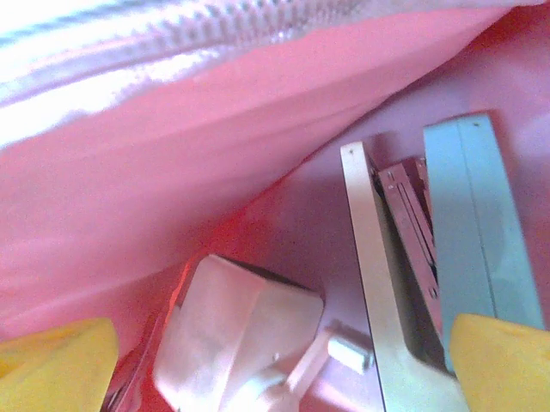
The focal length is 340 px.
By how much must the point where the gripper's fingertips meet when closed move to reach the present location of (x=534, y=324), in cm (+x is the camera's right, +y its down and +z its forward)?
(7.9, 0.2, 1.2)

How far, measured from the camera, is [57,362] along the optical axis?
0.07 meters

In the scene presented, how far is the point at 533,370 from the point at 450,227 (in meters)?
0.08

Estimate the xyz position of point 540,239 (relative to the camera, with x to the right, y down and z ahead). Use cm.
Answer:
(9.7, 1.1, 12.3)

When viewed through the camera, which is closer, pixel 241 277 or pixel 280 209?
pixel 241 277

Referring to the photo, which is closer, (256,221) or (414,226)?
(414,226)

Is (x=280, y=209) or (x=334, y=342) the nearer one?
(x=334, y=342)

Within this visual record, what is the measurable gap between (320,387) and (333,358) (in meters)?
0.02

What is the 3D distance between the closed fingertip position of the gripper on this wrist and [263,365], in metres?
0.08

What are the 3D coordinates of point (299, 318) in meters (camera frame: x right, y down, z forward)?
(0.013, 0.055, 0.173)

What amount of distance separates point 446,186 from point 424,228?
2.0 cm

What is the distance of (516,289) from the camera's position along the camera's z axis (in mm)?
112

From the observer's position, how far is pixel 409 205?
0.513 ft

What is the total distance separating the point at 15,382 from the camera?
0.200 ft

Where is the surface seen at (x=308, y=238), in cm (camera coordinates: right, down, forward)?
(2.0, 1.7, 20.3)

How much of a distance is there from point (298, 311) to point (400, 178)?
0.08 m

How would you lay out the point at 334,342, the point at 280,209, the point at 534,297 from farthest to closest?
the point at 280,209 → the point at 334,342 → the point at 534,297

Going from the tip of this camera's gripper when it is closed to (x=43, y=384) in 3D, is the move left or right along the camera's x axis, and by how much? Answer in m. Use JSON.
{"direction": "left", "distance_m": 0.047}

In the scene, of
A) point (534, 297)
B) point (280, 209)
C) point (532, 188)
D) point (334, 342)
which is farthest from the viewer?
point (280, 209)

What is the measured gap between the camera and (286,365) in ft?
0.56

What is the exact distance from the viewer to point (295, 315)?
0.564 feet

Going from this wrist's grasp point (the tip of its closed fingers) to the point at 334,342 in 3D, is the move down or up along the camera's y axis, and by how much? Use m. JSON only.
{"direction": "down", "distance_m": 0.030}

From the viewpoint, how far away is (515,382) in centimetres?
6.7

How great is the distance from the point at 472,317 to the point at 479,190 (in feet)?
0.22

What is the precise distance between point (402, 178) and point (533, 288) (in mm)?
70

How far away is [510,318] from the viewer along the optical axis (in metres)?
0.11

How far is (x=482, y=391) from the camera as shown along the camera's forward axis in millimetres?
78
